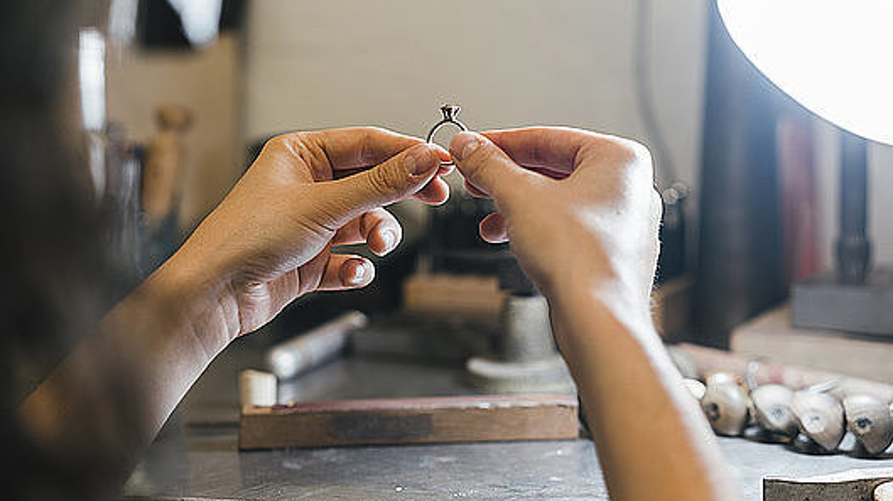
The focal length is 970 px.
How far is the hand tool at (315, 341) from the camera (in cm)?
116.0
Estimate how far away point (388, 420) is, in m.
0.868
